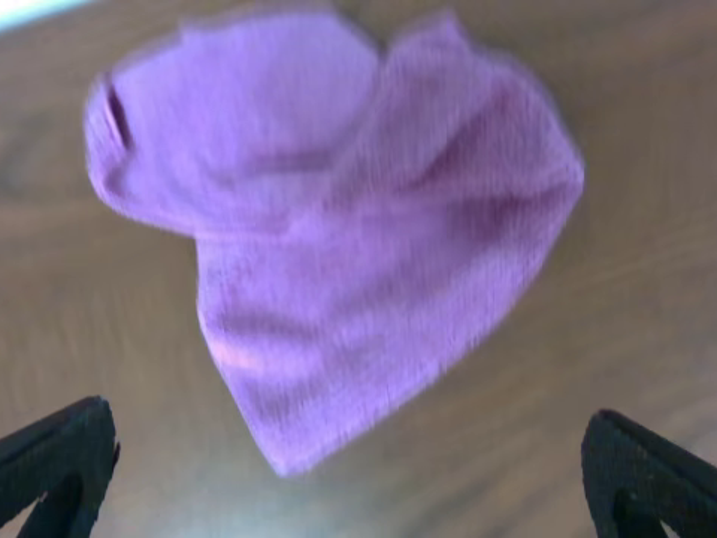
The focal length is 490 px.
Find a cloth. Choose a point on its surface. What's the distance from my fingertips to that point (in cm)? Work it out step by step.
Where the fingertips would meet: at (345, 444), depth ~ 9.5 cm
Cloth: at (362, 172), depth ~ 22.0 cm
Ahead = object depth - fingertip depth = 22.0 - 9.5 = 12.5 cm
Right of the fingertips ~ 0.7 cm
Down from the fingertips ~ -7.8 cm
Distance = sqrt(ahead**2 + right**2 + down**2) = sqrt(12.5**2 + 0.7**2 + (-7.8)**2) = 14.8 cm
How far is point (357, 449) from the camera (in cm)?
22.3
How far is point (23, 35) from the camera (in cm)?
27.6
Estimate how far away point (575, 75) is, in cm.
24.5
